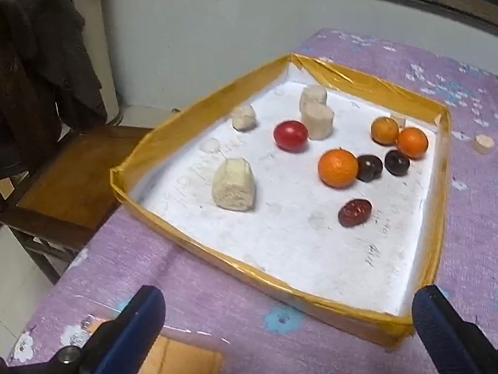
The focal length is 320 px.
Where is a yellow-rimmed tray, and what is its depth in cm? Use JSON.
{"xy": [356, 279], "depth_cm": 20.8}
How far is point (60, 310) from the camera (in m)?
0.163
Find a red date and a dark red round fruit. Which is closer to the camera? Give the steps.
Red date: at (356, 212), depth ≈ 23.8 cm
Dark red round fruit: at (290, 135), depth ≈ 29.0 cm
Comparison: 23.8 < 29.0
Closer to the camera: red date
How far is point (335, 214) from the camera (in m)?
0.250
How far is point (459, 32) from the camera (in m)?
1.099
